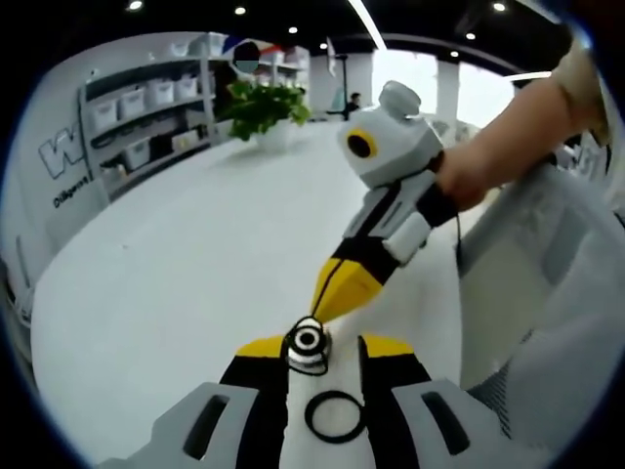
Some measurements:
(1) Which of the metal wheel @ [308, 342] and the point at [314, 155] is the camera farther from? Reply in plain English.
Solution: Checking the metal wheel @ [308, 342] against the point at [314, 155], the farther from the camera turns out to be the point at [314, 155].
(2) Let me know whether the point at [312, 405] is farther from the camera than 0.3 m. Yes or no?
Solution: no
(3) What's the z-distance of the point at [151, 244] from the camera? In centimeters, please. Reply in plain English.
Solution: Measured from the camera, the point at [151, 244] is 30.4 cm away.
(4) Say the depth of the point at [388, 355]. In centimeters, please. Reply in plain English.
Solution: Along the camera's viewing axis, the point at [388, 355] is 8.1 cm out.
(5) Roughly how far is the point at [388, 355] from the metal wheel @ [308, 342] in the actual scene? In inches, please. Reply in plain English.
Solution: Between the point at [388, 355] and the metal wheel @ [308, 342], the distance is 3.6 in.
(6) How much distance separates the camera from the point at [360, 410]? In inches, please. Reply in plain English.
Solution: The point at [360, 410] sits 4.7 in from the camera.
